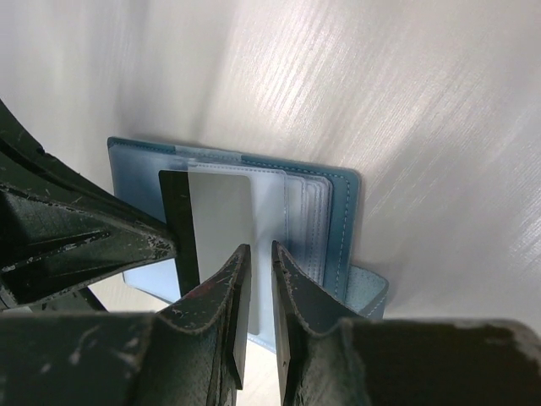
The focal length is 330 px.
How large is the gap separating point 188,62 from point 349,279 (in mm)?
129

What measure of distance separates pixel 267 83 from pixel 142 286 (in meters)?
0.151

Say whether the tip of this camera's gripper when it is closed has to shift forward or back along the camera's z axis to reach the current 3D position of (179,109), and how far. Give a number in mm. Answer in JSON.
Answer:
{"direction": "forward", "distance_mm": 27}

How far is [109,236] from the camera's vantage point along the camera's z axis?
0.165 m

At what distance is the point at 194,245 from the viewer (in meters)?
0.175

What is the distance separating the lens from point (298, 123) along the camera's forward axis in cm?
13.9

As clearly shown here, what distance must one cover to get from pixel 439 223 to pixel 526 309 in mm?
38

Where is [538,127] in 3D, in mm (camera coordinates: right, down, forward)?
(78, -23, 96)

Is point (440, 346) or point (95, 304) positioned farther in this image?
point (95, 304)

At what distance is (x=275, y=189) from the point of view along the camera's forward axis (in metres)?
0.143

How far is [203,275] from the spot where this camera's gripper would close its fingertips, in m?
0.047

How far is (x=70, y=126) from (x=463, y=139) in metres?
0.254

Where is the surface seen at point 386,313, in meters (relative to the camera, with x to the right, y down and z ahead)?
(0.049, 0.045, 0.138)

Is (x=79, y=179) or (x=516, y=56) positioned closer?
(x=516, y=56)

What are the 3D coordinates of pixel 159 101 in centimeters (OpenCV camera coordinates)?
(-6.2, -5.8, 18.3)

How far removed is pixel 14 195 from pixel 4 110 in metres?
0.048

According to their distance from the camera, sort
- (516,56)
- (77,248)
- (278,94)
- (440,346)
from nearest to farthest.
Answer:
(440,346), (516,56), (278,94), (77,248)

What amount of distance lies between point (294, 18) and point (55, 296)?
0.171 m

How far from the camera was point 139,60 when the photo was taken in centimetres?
18.4

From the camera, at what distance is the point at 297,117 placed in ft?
0.453

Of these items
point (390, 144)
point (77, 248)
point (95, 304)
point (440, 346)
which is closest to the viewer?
point (440, 346)

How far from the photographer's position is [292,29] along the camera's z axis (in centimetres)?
13.0

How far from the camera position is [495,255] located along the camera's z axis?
0.110 metres

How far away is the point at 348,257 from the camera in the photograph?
0.138 meters

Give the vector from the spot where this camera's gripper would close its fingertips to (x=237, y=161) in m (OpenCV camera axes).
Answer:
(-0.012, -0.041, 0.007)

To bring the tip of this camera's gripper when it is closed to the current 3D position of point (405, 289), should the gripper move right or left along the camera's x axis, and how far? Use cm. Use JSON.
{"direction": "right", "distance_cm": 5.7}

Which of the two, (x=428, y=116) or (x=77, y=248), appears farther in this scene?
(x=77, y=248)
